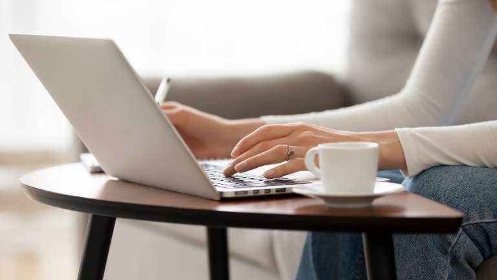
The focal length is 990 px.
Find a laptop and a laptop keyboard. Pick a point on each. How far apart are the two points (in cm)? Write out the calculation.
Laptop: pixel (128, 119), depth ≈ 135.9 cm
Laptop keyboard: pixel (244, 179), depth ≈ 144.4 cm
Gap in the image plane ≈ 18.1 cm
Depth gap = 144.4 - 135.9 = 8.5 cm
Distance = √(gap in the image plane² + depth gap²) = √(18.1² + 8.5²) = 20.0 cm
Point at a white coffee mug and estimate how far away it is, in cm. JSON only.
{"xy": [345, 166], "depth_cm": 120.2}
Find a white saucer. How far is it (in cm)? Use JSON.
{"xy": [350, 197], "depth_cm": 118.9}
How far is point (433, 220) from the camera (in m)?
1.142
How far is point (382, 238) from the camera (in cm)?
123.4
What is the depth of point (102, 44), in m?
1.288
